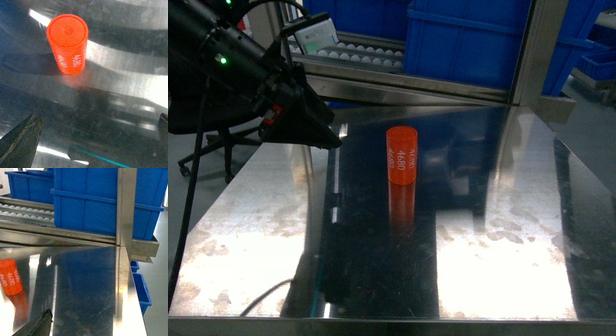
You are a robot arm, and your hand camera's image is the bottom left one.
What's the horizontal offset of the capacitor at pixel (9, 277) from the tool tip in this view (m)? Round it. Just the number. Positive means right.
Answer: -0.24
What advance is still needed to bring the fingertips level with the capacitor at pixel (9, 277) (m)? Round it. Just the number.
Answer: 0.28
